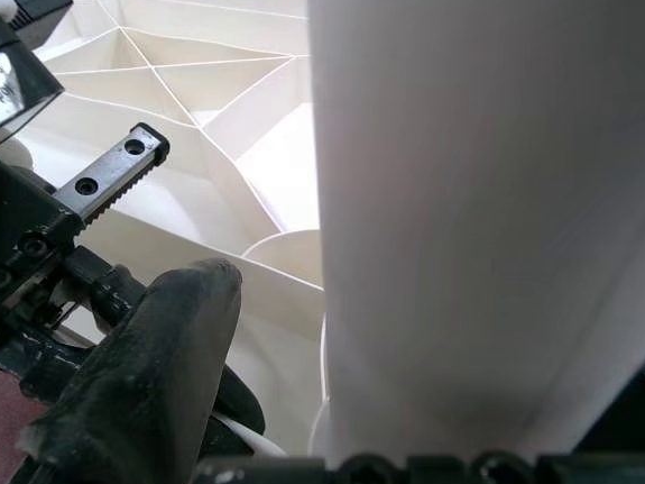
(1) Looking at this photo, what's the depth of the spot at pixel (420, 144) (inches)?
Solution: About 2.2 inches
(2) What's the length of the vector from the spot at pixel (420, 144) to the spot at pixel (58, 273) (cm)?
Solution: About 10.8 centimetres
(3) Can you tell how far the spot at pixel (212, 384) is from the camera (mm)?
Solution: About 81 millimetres
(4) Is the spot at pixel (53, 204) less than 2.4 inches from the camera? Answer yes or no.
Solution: No
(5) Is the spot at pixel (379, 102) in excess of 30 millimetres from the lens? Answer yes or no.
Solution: Yes
